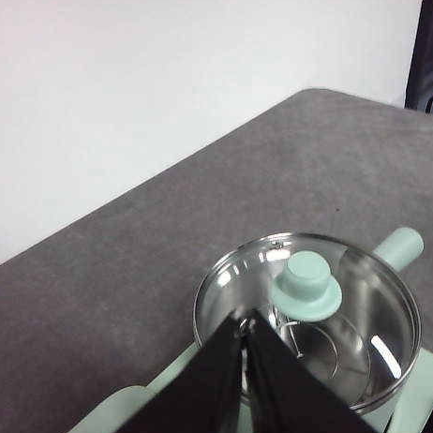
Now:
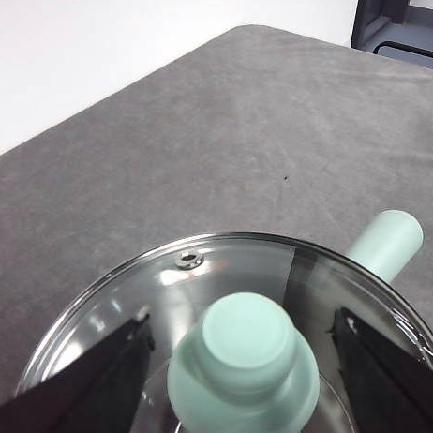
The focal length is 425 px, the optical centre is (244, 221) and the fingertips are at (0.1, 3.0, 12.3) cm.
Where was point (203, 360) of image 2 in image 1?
[287, 276]
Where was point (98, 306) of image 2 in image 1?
[236, 261]
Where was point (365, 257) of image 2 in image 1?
[382, 254]
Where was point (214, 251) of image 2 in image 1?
[289, 246]
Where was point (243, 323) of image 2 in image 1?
[306, 262]
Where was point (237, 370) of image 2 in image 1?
[303, 278]
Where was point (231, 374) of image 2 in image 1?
[300, 280]
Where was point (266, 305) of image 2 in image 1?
[317, 256]
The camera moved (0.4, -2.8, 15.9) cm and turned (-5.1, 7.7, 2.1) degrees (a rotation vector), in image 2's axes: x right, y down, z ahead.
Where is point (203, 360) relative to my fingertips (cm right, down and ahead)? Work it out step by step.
Match in image 1: (287, 276)
Lens distortion: small
With the camera's turn undone = (287, 276) rotated by (5.1, -7.7, -2.1) degrees = (231, 237)
Shift in y = 237 - 360 = -123 px
Pixels from centre = 237 - 221 = 16 px
Depth = (focal length * move down - pixels from centre * move ahead) / shift = (425 * (-2.8) - 16 * 15.9) / (-123) = (-1190 - 254.4) / (-123) = -1444.4 / (-123) = 11.7 cm
Right of the camera = (x - centre x) * depth / focal length = (203 - 244) * 11.7 / 425 = -1.1 cm
Down from the camera = (y - centre y) * depth / focal length = (360 - 221) * 11.7 / 425 = 3.8 cm
Offset = (right, down, depth) - fingertips = (-1.1, 3.8, 11.7) - (0.1, 3.0, 12.3) = (-1.2, 0.8, -0.6) cm
Between the fingers? yes
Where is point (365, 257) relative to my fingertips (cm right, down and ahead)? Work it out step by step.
Match in image 1: (382, 254)
Lens distortion: small
With the camera's turn undone = (382, 254) rotated by (5.1, -7.7, -2.1) degrees = (321, 212)
Shift in y = 212 - 257 = -45 px
Pixels from centre = 212 - 221 = -9 px
Depth = (focal length * move down - pixels from centre * move ahead) / shift = (425 * (-2.8) - (-9) * 15.9) / (-45) = (-1190 - (-143.1)) / (-45) = -1046.9 / (-45) = 23.3 cm
Right of the camera = (x - centre x) * depth / focal length = (365 - 244) * 23.3 / 425 = 6.6 cm
Down from the camera = (y - centre y) * depth / focal length = (257 - 221) * 23.3 / 425 = 2.0 cm
Offset = (right, down, depth) - fingertips = (6.6, 2.0, 23.3) - (0.1, 3.0, 12.3) = (6.5, -1.0, 11.0) cm
Between the fingers? no
